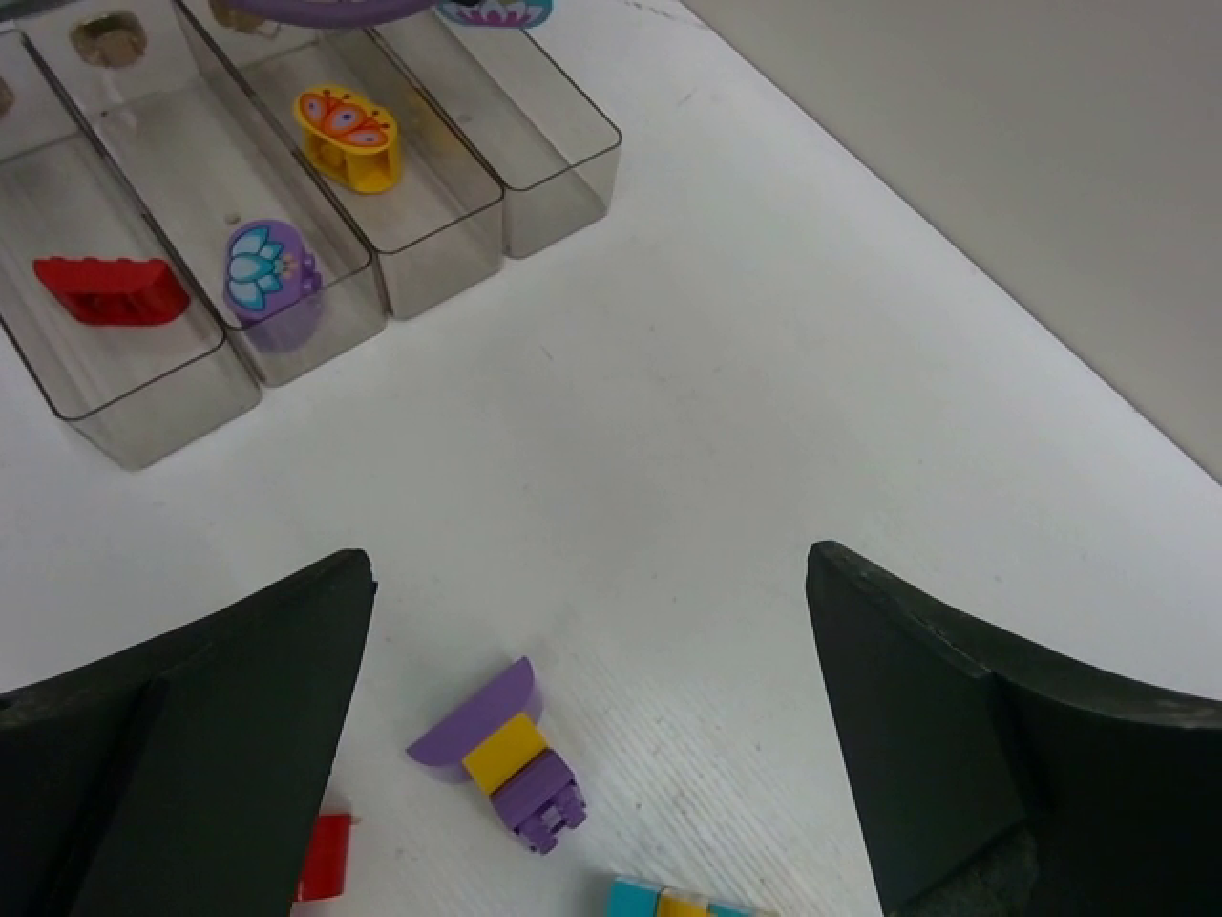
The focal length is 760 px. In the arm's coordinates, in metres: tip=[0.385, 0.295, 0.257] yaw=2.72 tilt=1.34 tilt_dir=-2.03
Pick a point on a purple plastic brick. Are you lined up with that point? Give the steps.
Purple plastic brick: pixel (510, 696)
Spot straight below the gripper: (538, 717)
Error right in the image ≈ -0.013 m
Error up in the image ≈ 0.006 m
Image right, in the arm's axes = (cos(yaw), sin(yaw)) = (cos(2.72), sin(2.72)) = (-0.912, 0.409)
Image up, in the arm's axes = (-sin(yaw), cos(yaw)) = (-0.409, -0.912)
Move = error right × image right + error up × image up = -0.013 × (-0.912, 0.409) + 0.006 × (-0.409, -0.912) = (0.009, -0.011) m
New position = tip + move = (0.385, 0.295) + (0.009, -0.011) = (0.394, 0.284) m
Distance to move = √(0.009² + (-0.011)²) = 0.014 m
Lined up (within 0.02 m)? 0.014 < 0.02, so yes
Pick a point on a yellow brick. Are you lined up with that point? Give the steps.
Yellow brick: pixel (516, 744)
Spot straight below the gripper: (538, 717)
Error right in the image ≈ -0.010 m
Error up in the image ≈ -0.014 m
Image right, in the arm's axes = (cos(yaw), sin(yaw)) = (cos(2.72), sin(2.72)) = (-0.912, 0.409)
Image up, in the arm's axes = (-sin(yaw), cos(yaw)) = (-0.409, -0.912)
Move = error right × image right + error up × image up = -0.010 × (-0.912, 0.409) + (-0.014) × (-0.409, -0.912) = (0.015, 0.009) m
New position = tip + move = (0.385, 0.295) + (0.015, 0.009) = (0.400, 0.304) m
Distance to move = √(0.015² + 0.009²) = 0.017 m
Lined up (within 0.02 m)? 0.017 < 0.02, so yes
